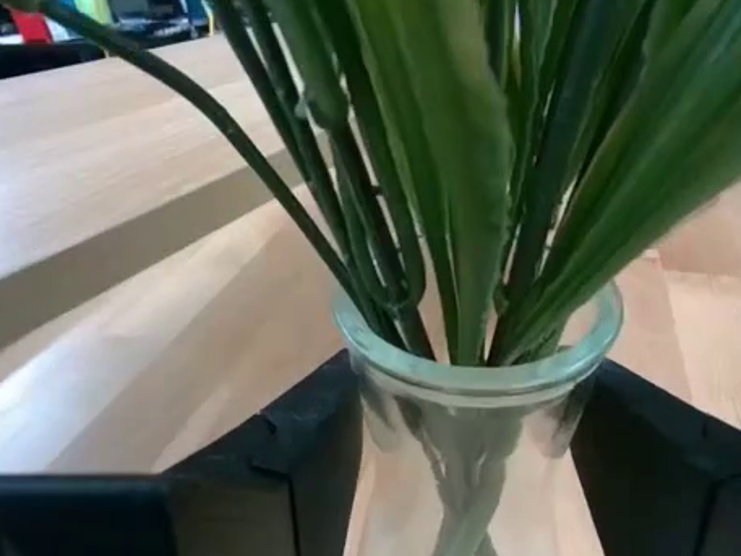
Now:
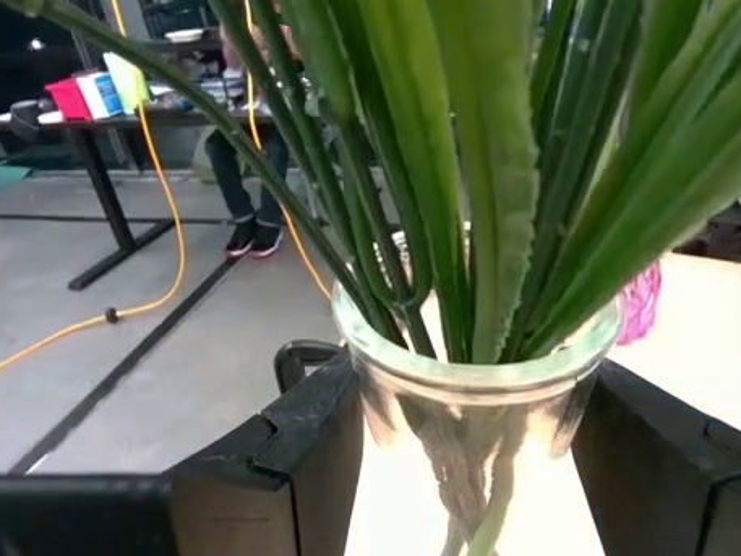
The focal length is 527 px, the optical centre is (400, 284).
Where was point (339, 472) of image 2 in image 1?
on the gripper
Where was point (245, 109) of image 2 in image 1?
[208, 36]
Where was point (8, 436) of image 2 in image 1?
out of view
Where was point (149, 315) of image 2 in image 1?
hidden
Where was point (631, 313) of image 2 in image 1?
hidden
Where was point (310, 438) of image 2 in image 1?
on the gripper
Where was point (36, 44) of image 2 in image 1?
out of view
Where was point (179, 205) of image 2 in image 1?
hidden
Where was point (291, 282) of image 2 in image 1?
hidden
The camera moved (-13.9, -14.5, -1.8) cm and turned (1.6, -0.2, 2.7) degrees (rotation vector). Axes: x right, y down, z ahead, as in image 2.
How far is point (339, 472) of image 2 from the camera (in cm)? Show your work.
In image 1: it moves with the camera, so can't triangulate
Estimated depth ≈ 8.1 cm
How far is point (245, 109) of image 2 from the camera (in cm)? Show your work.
In image 1: (208, 36)
Lens distortion: small
Without the rotation = (208, 36) rotated by (-1.6, 0.2, -2.7) degrees = (201, 63)
Shift in y = 63 - 109 = -46 px
Pixels from centre = 63 - 284 = -221 px
Depth = (focal length × move down - pixels from centre × move ahead) / shift = (527 × (-14.5) - (-221) × (-1.8)) / (-46) = (-7641.5 - 397.8) / (-46) = -8039.3 / (-46) = 174.8 cm
